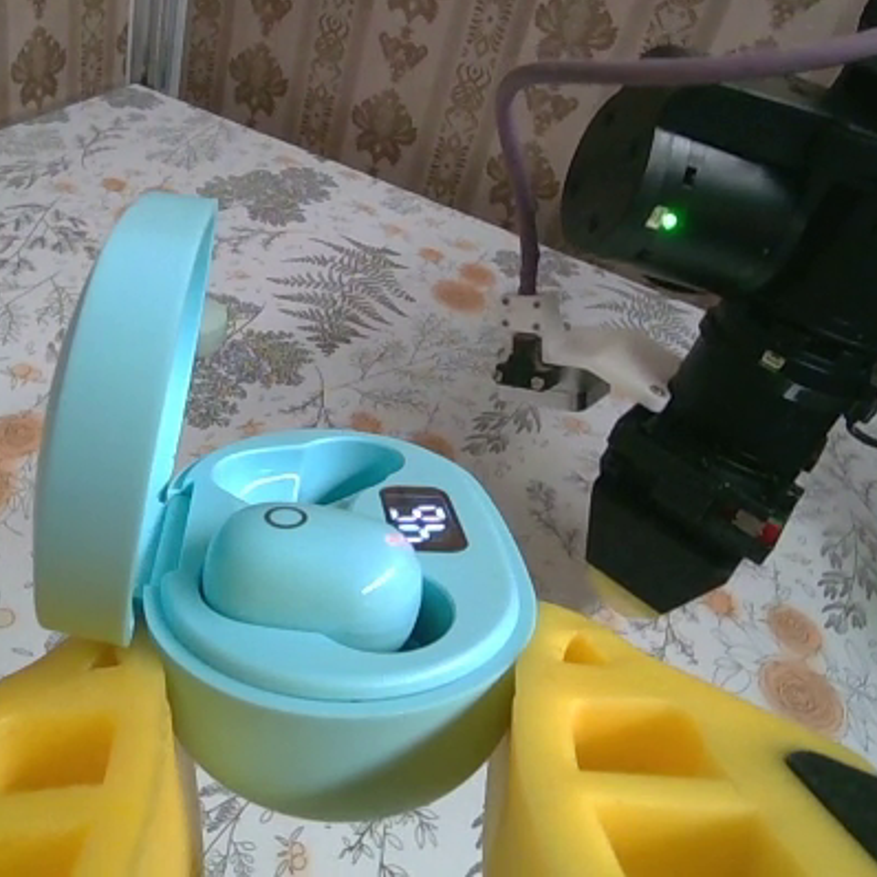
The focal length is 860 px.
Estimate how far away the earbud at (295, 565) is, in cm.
8.0
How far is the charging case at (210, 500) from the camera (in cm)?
7.6
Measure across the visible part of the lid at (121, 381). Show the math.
Physical size ≈ 4.2 cm
Opposite edges: (72, 633), (159, 194)
Apparent size = √((159 - 72)² + (633 - 194)²) = 448 px
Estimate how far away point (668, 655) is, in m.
0.397
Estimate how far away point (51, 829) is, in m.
0.058
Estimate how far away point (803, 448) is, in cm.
30.8
